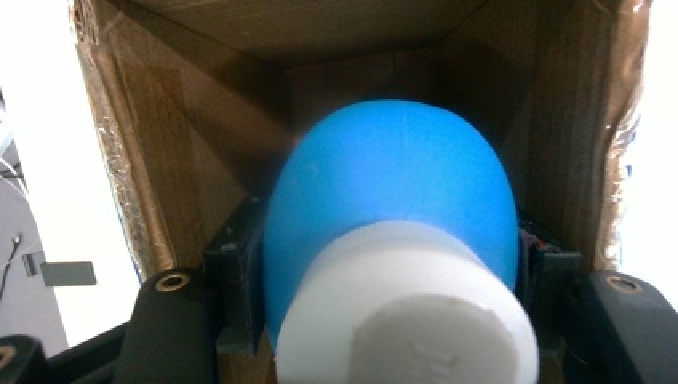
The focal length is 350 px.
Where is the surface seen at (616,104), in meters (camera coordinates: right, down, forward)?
(0.054, -0.017, 0.066)

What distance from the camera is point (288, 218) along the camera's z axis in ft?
0.25

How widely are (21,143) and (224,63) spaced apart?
0.26m

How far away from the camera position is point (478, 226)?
0.07 m

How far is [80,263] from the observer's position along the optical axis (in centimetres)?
28.3

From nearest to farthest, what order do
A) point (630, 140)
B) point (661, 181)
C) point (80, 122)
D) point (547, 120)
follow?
1. point (630, 140)
2. point (547, 120)
3. point (661, 181)
4. point (80, 122)

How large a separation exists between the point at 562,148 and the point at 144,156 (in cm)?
9.9

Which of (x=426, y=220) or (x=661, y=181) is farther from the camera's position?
(x=661, y=181)

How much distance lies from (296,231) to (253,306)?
1.9 centimetres

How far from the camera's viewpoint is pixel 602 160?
0.234 ft

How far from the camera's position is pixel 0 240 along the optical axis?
0.951ft

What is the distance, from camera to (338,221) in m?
0.07

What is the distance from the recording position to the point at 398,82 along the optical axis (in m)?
0.22

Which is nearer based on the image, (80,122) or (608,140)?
(608,140)

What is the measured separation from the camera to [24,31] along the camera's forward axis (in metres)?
0.24

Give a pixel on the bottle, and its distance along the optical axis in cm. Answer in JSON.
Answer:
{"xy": [389, 216], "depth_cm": 6.9}

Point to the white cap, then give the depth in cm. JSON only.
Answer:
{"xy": [408, 312], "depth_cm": 4.9}

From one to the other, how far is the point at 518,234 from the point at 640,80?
1.47 inches

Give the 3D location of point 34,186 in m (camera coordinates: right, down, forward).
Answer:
(-0.238, -0.005, 0.268)
